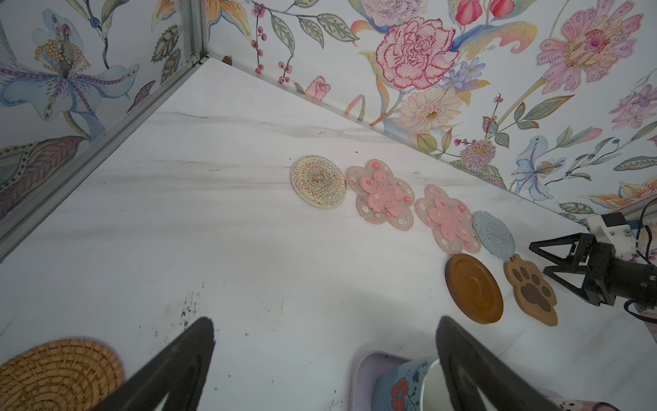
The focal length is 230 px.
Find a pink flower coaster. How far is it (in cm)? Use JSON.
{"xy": [386, 197], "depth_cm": 44.7}
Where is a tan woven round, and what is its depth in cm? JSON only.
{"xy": [65, 374], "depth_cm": 19.4}
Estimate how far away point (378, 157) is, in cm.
51.1
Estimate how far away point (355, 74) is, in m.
0.520
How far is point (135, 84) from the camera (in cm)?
40.3
